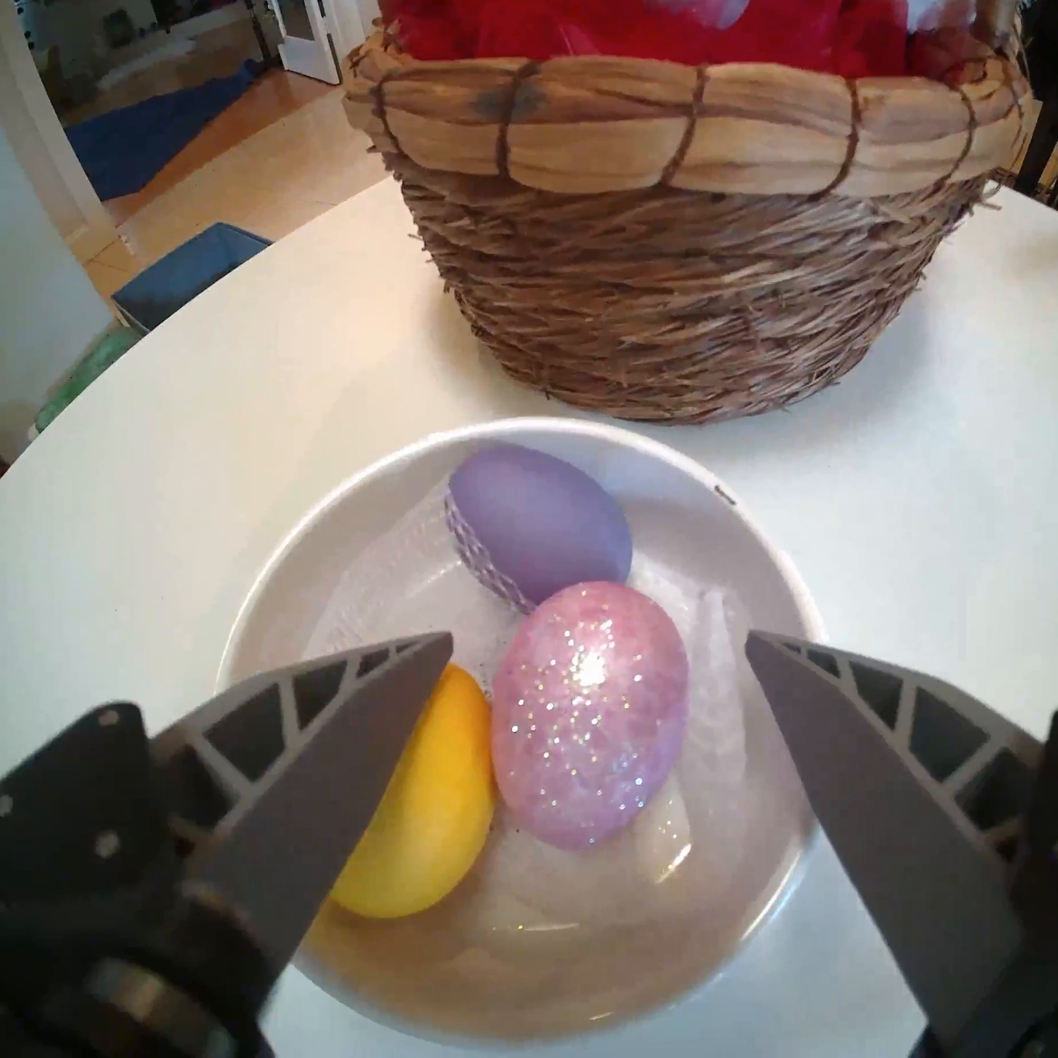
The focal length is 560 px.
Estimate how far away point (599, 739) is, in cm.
10.6
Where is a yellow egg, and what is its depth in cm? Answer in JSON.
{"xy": [419, 800], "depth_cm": 10.3}
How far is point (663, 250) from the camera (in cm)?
14.6
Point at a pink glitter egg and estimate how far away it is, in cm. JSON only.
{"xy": [592, 713], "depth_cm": 10.8}
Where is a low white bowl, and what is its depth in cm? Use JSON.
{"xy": [562, 944], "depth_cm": 11.1}
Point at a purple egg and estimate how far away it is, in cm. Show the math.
Location: (539, 525)
Edges: (456, 545), (612, 496)
Apparent size = √((612 − 456)² + (545 − 496)²) = 164 px
Physical size ≈ 4.3 cm
Distance from the camera = focal length × physical size ÷ apparent size = 560 × 4.3 ÷ 164 = 14.7 cm
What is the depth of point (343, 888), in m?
0.095
